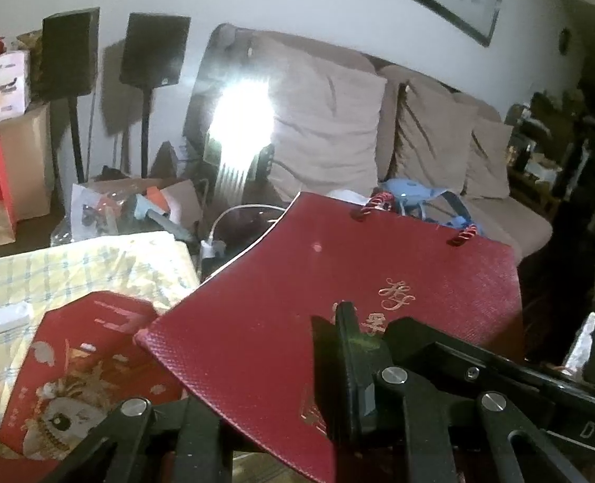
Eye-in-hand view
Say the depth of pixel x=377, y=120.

116.2 cm

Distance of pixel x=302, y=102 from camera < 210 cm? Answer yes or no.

Yes

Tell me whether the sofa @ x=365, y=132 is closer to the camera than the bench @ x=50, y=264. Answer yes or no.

No

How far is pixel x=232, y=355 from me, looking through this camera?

10.6 cm

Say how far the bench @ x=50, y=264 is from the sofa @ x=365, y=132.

107.4 cm

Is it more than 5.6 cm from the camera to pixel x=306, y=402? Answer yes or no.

Yes

